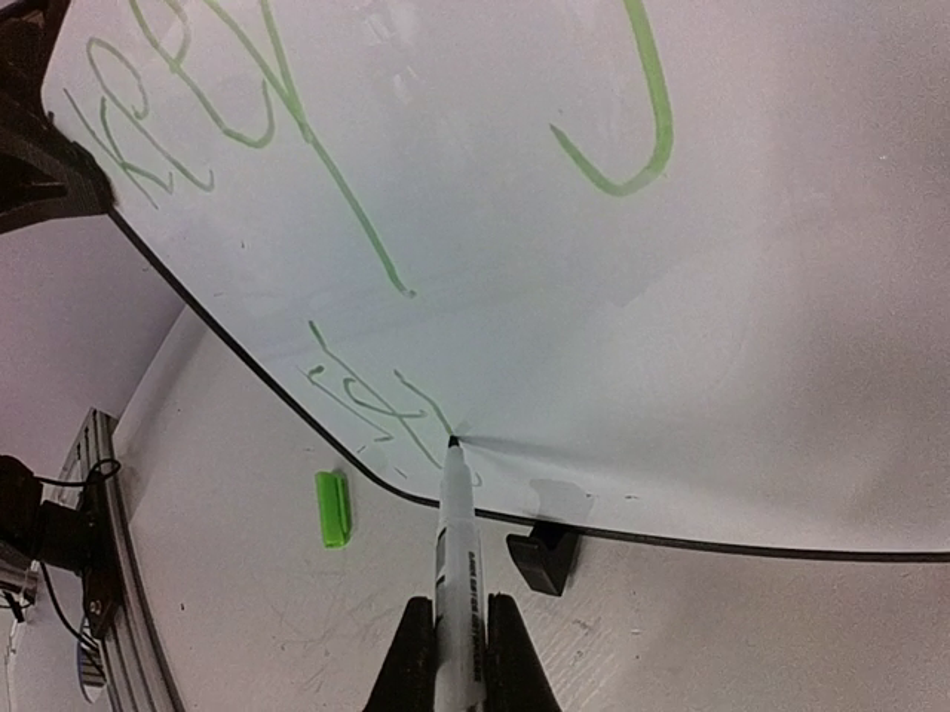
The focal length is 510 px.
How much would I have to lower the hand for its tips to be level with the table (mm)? about 95 millimeters
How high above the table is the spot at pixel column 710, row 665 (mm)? about 0 millimeters
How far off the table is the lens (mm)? about 186 millimeters
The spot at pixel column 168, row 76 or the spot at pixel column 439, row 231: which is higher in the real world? the spot at pixel column 168, row 76
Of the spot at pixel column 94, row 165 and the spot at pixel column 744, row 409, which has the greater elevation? the spot at pixel column 94, row 165
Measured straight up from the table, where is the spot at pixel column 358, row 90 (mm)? about 162 millimeters
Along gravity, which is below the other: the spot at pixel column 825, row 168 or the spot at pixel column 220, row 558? the spot at pixel column 220, row 558
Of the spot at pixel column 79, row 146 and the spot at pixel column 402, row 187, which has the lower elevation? the spot at pixel column 402, row 187
